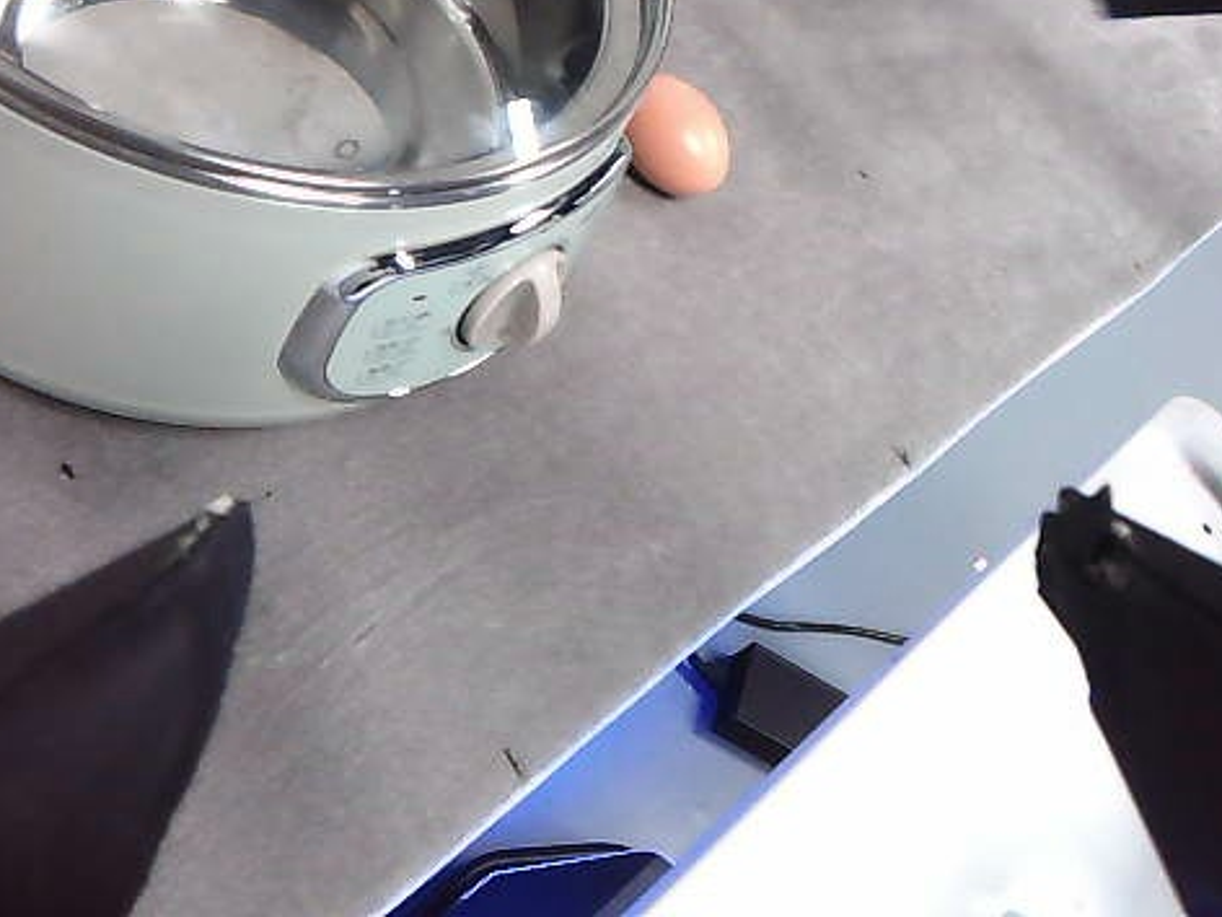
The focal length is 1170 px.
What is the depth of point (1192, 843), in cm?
10.6
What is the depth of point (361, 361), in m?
0.334
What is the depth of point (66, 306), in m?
0.306
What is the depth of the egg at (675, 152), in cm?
52.9
